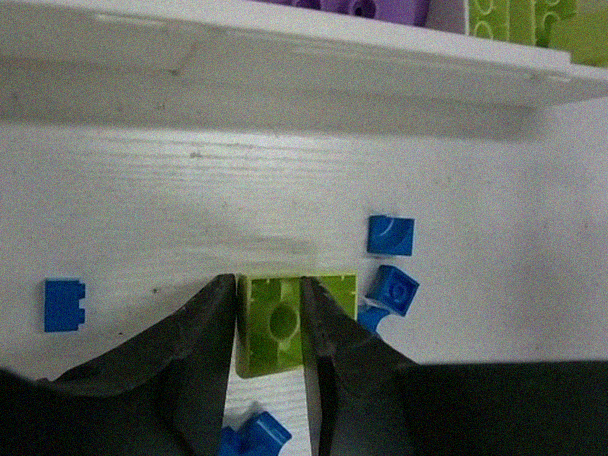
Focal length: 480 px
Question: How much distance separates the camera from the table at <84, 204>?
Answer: approximately 15.0 centimetres

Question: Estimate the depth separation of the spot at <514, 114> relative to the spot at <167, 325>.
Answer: approximately 13.6 centimetres

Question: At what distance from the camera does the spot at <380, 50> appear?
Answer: approximately 12.8 centimetres

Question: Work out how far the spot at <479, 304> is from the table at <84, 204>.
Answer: approximately 17.6 centimetres

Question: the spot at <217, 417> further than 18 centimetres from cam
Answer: no

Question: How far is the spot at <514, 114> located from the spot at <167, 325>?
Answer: approximately 20.5 centimetres

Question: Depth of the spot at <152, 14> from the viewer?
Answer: approximately 10.0 centimetres

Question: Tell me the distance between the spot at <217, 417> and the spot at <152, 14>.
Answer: approximately 9.6 centimetres

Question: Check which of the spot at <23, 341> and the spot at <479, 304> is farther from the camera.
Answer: the spot at <479, 304>

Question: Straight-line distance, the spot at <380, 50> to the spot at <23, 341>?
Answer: approximately 13.5 centimetres

